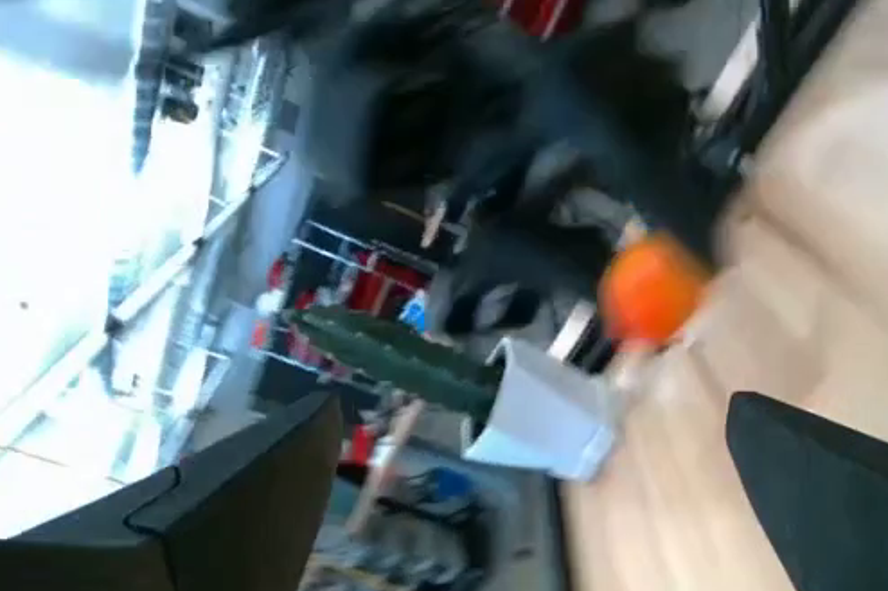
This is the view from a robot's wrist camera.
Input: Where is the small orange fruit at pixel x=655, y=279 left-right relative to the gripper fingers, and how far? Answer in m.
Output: Roughly 0.038 m right for the small orange fruit at pixel x=655, y=279.
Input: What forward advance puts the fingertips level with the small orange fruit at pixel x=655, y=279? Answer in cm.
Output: Still 6.5 cm.
